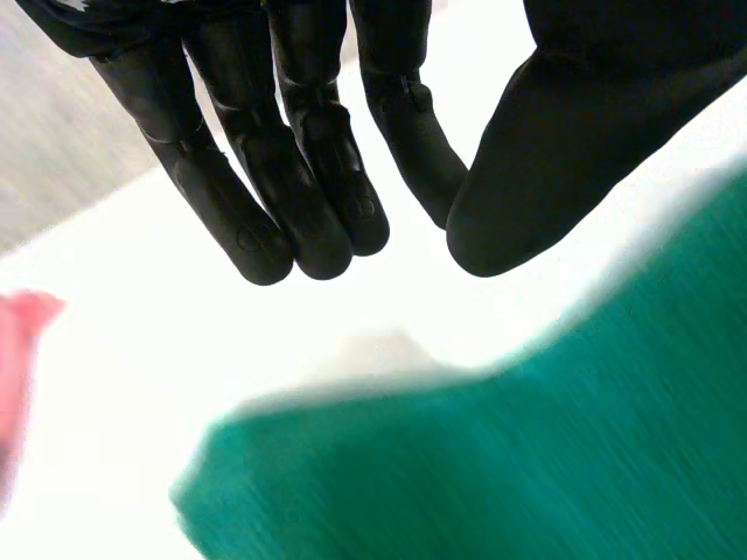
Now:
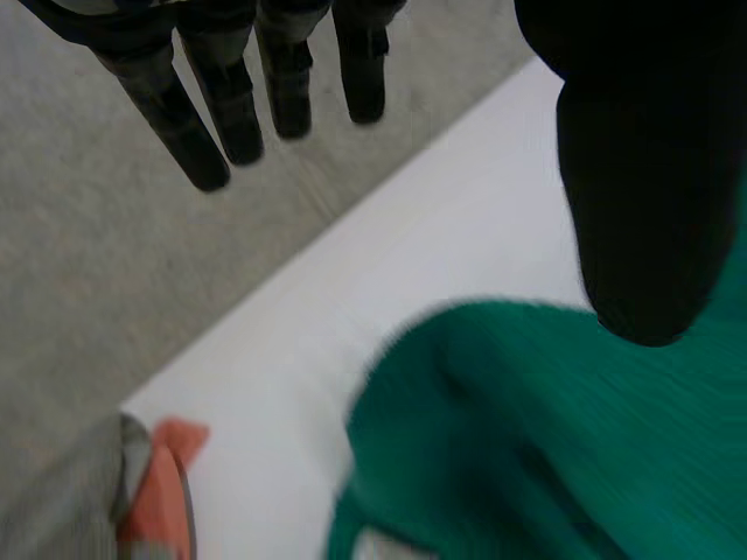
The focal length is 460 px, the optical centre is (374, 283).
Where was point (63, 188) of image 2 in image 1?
out of view
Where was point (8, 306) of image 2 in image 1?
out of view
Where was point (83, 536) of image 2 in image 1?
out of view
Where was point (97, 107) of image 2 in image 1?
out of view
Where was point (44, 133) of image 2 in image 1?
out of view
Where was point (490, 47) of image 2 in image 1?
out of view
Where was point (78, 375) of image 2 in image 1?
out of view
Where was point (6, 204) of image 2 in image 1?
out of view
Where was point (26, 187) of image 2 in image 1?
out of view
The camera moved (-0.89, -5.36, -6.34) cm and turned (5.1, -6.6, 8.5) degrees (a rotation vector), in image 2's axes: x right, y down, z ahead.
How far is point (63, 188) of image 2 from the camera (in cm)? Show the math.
In image 1: out of view, so can't triangulate
Depth by eye: about 50.1 cm
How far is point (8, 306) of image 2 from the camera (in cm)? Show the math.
In image 1: out of view, so can't triangulate
Depth by eye: about 50.5 cm
